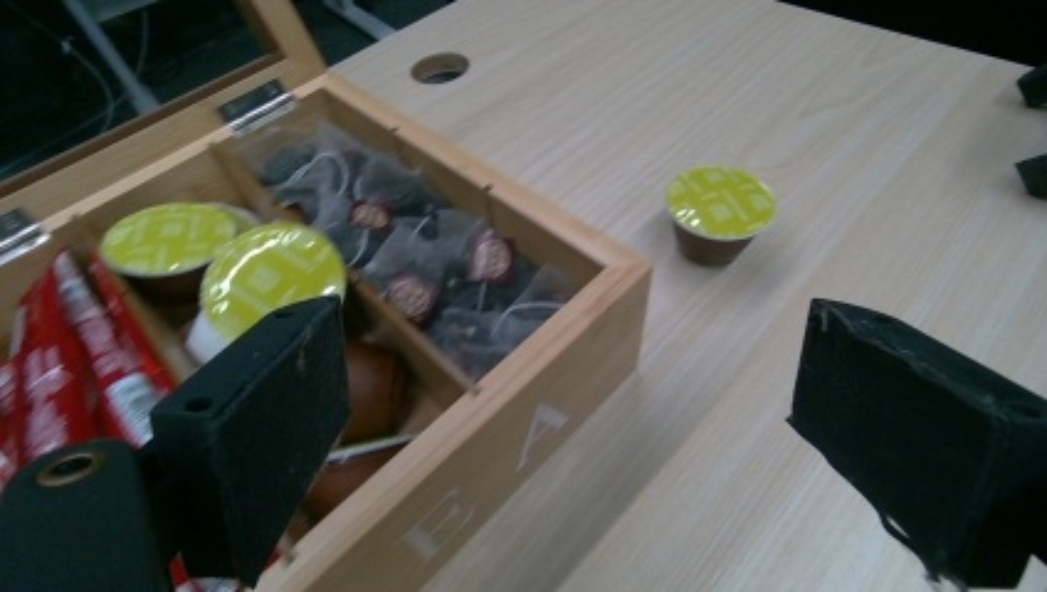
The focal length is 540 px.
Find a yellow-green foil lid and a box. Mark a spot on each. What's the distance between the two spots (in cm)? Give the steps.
Yellow-green foil lid: pixel (722, 203), depth: about 27.1 cm
Box: pixel (492, 423), depth: about 17.3 cm
Gap in the image plane: about 14.1 cm
Depth gap = 27.1 - 17.3 = 9.8 cm
Distance = sqrt(gap in the image plane^2 + depth gap^2) = sqrt(14.1^2 + 9.8^2) = 17.2 cm
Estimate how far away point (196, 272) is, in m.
0.24
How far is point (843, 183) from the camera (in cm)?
32.4
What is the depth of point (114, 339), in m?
0.21
